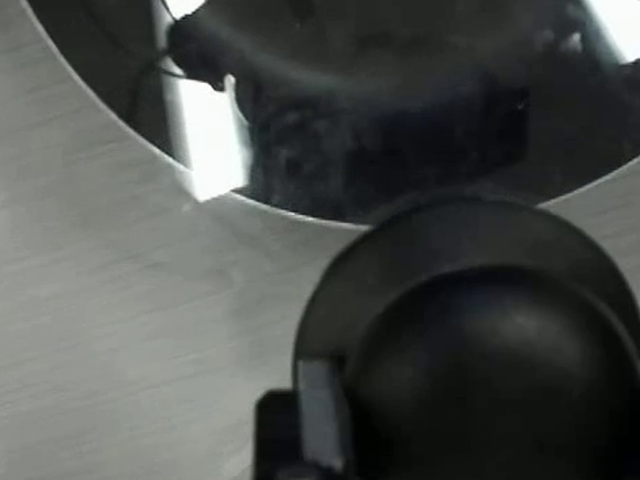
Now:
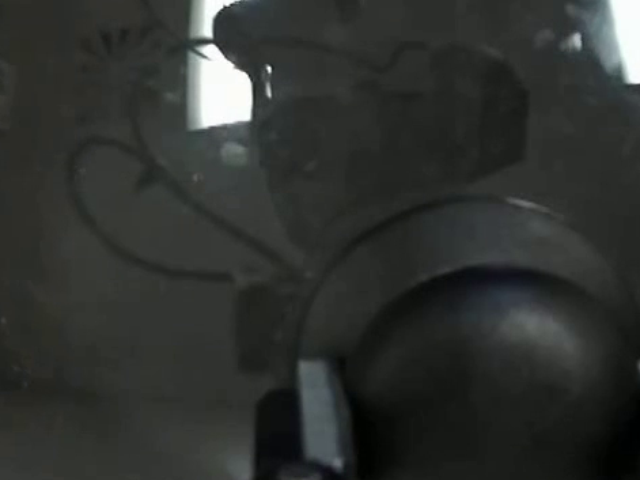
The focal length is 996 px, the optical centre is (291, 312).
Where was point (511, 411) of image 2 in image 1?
moved
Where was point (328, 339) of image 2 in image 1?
moved
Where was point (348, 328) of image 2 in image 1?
moved
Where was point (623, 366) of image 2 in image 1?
moved
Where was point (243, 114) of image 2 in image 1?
out of view
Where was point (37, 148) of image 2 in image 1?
out of view
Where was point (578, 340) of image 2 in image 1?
moved
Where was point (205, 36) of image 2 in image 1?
out of view
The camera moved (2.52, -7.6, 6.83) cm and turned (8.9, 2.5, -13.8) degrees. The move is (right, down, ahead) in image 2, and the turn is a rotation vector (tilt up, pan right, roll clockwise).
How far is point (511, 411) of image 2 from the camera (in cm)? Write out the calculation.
Match in image 1: it moved, so can't triangulate
Depth by eye: about 14.7 cm
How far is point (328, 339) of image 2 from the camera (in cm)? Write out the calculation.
Match in image 1: it moved, so can't triangulate
Depth by eye: about 15.7 cm
